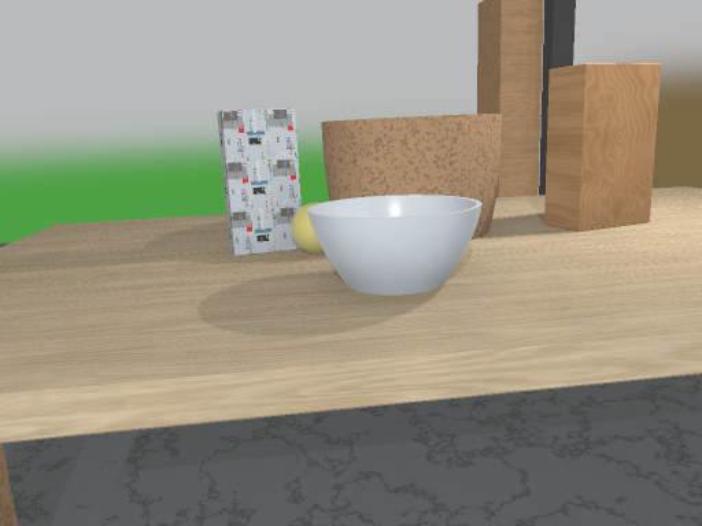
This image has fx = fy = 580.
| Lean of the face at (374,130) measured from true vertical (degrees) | 0° |
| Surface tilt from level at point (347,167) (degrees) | 87° |
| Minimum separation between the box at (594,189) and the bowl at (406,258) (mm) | 231 millimeters |
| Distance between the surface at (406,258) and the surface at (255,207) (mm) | 258 millimeters |
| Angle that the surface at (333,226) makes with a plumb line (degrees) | 13° |
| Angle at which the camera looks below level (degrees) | 13° |
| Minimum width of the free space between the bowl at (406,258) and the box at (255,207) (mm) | 114 millimeters |
